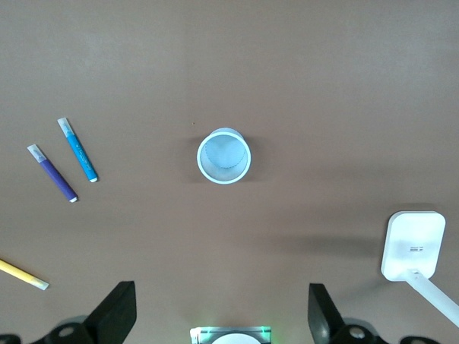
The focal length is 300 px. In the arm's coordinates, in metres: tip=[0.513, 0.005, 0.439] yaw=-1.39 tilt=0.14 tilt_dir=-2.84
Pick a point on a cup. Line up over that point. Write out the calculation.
Cup: pixel (223, 152)
Where the gripper would land: (233, 159)
Gap right in the image: about -0.018 m
Gap up in the image: about 0.014 m
Image right, in the arm's axes = (cos(yaw), sin(yaw)) = (cos(-1.39), sin(-1.39)) = (0.180, -0.984)
Image up, in the arm's axes = (-sin(yaw), cos(yaw)) = (0.984, 0.180)
Move = gap right * image right + gap up * image up = -0.018 * (0.180, -0.984) + 0.014 * (0.984, 0.180) = (0.011, 0.020) m
Target = tip + move = (0.513, 0.005) + (0.011, 0.020) = (0.524, 0.025) m
Distance to move = sqrt(0.011^2 + 0.020^2) = 0.023 m
Lined up before moving (within 0.02 m)? 0.023 >= 0.02, so no
